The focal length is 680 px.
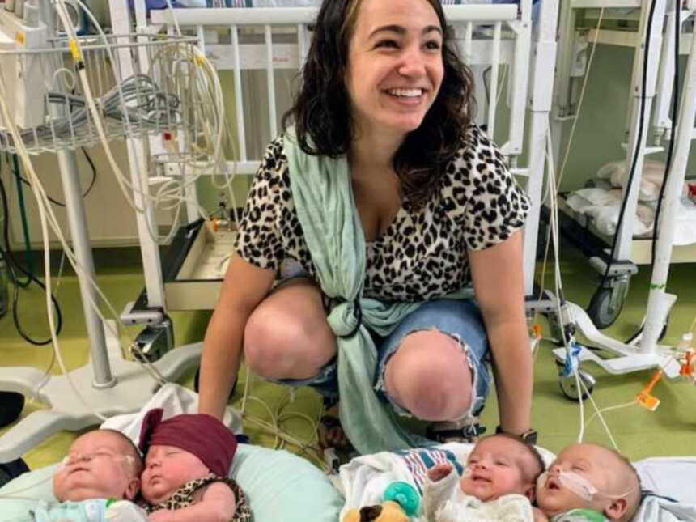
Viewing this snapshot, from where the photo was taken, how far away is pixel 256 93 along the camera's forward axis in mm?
2059

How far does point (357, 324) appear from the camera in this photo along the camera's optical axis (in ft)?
3.98

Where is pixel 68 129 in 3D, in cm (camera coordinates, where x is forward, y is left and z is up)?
(113, 46, 22)

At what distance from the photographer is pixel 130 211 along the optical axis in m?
2.24

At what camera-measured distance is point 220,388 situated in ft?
4.14

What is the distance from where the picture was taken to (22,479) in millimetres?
1084

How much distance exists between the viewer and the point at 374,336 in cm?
127

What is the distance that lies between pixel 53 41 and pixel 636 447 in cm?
135

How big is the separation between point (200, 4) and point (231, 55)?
120mm

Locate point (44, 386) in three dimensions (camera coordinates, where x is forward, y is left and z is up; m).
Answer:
(1.46, 0.65, -0.27)

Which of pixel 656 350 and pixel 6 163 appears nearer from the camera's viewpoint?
pixel 656 350

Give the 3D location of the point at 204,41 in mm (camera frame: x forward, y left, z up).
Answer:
(1438, 305, 465)

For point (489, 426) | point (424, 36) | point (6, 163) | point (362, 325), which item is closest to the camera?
point (424, 36)

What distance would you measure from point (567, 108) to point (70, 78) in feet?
5.05

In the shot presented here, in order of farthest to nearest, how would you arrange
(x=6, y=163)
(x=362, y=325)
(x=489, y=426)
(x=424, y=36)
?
(x=6, y=163) > (x=489, y=426) > (x=362, y=325) > (x=424, y=36)

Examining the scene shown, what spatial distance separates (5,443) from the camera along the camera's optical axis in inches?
48.0

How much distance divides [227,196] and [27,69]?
3.42 feet

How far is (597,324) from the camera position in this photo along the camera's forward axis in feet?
5.98

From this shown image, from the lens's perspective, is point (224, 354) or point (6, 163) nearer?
point (224, 354)

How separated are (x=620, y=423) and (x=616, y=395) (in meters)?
0.11

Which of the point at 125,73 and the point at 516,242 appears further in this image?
the point at 125,73

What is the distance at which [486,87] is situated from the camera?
5.97 ft

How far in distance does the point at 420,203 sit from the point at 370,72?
0.25 metres
